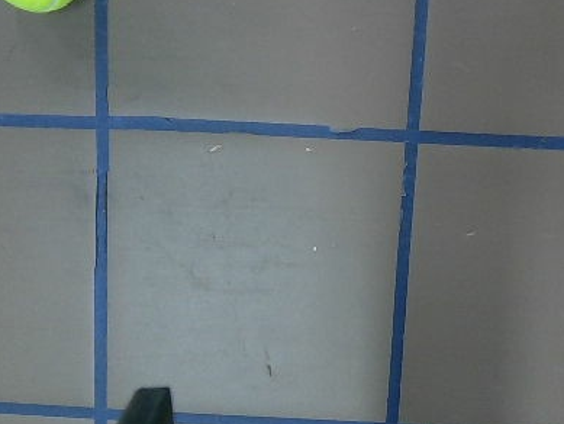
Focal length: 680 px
<question>Checking: how far is point column 392, row 355 from my camera right now in m? Number only.</question>
<answer>0.539</answer>
<question>depth from camera for point column 247, row 68
[m] Number only.</question>
<answer>0.522</answer>
<question>Estimate depth: point column 321, row 35. [m] Number only.</question>
<answer>0.515</answer>
<question>What is the distance between the camera and point column 13, row 45 in m? Number only.</question>
<answer>0.533</answer>
<question>Straight-line distance, point column 413, row 19 to point column 13, row 45 in m? Number only.</question>
<answer>0.304</answer>
<question>Give me the depth of point column 413, row 19. [m] Number only.</question>
<answer>0.508</answer>
<question>how far between point column 247, row 68 and point column 392, row 355
[m] Number only.</question>
<answer>0.252</answer>
